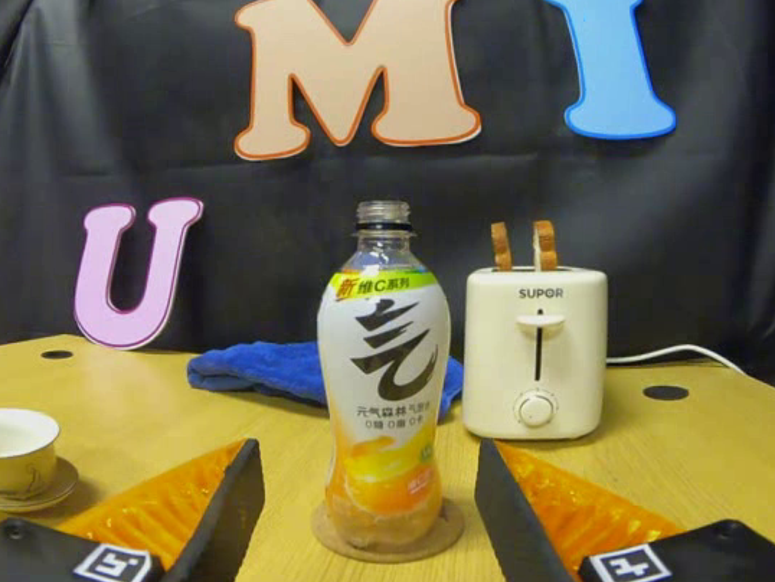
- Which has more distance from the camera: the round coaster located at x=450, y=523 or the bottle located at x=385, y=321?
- The round coaster is farther.
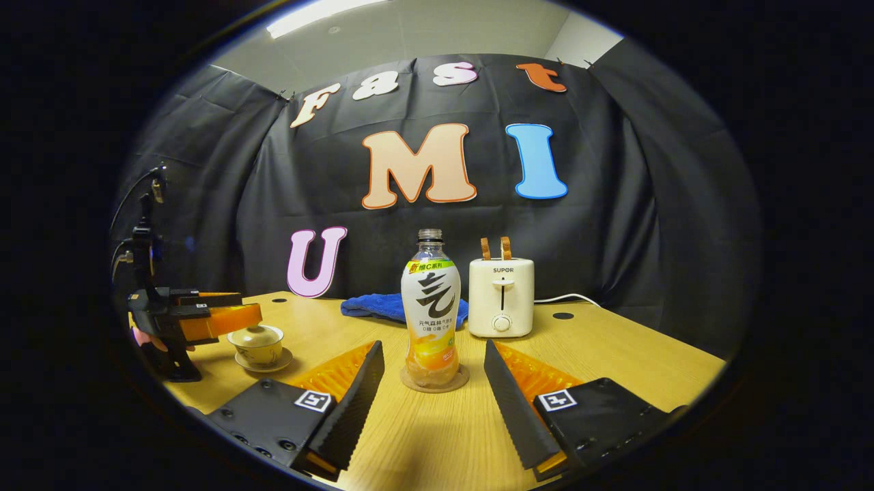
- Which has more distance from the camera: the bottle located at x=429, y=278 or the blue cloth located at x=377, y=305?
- The blue cloth is farther.
